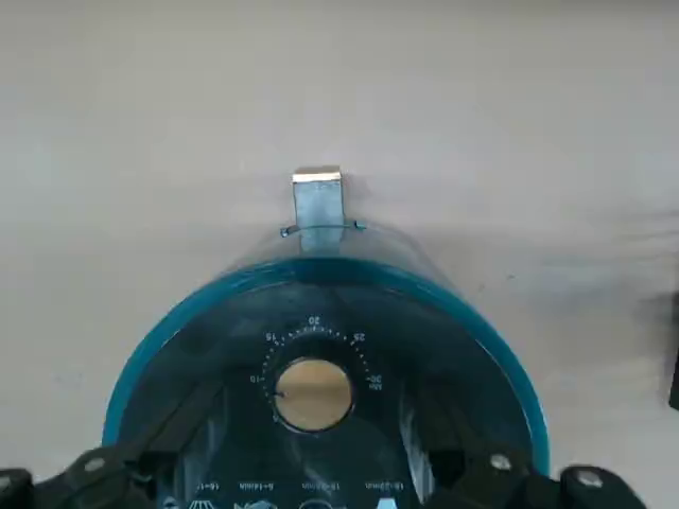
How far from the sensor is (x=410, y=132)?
417 millimetres

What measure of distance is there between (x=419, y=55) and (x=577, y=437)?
45.0 centimetres

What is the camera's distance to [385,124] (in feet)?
1.37

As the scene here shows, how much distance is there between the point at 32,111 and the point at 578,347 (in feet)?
2.07

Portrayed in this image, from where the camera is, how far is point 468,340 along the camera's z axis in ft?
0.59

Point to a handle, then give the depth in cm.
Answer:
(317, 199), 29.5 cm

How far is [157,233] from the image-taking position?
43.8 cm

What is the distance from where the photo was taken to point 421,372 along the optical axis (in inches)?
7.09

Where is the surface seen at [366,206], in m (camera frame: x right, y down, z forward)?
(0.025, -0.055, 0.428)

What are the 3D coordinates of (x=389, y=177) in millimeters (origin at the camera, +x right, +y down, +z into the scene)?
(49, -84, 424)

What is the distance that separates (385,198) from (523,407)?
27.8 centimetres

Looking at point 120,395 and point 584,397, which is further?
point 584,397

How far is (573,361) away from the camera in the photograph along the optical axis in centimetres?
44.7

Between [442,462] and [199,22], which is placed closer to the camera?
[442,462]

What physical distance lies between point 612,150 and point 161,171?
0.47 meters

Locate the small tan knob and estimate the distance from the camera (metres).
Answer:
[310, 395], 0.160 metres

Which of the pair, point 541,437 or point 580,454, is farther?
point 580,454

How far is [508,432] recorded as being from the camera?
0.607 feet

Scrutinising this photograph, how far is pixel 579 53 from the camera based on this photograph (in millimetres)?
402
